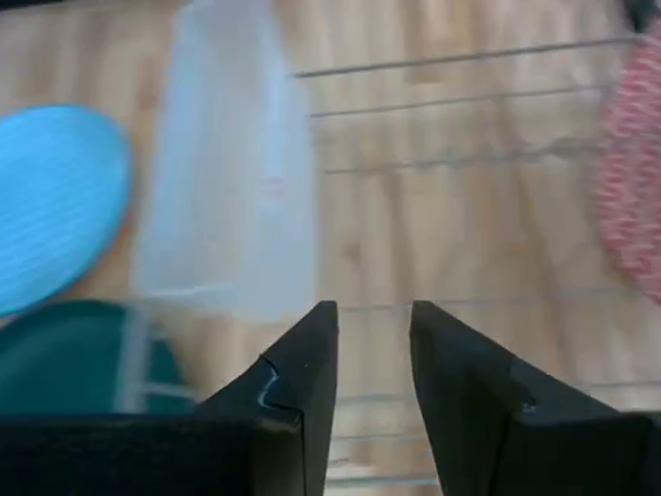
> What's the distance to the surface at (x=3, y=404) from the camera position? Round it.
33 centimetres
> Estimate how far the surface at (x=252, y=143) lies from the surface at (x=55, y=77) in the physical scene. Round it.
26 centimetres
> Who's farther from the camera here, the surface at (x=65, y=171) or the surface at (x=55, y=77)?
the surface at (x=55, y=77)
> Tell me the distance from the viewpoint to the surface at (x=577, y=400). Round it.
6 centimetres
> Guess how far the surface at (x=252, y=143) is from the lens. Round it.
41 centimetres
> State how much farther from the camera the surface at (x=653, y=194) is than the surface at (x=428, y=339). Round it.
20 centimetres
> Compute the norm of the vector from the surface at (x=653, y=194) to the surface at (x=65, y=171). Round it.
48 centimetres
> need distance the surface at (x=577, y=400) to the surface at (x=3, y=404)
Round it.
40 centimetres
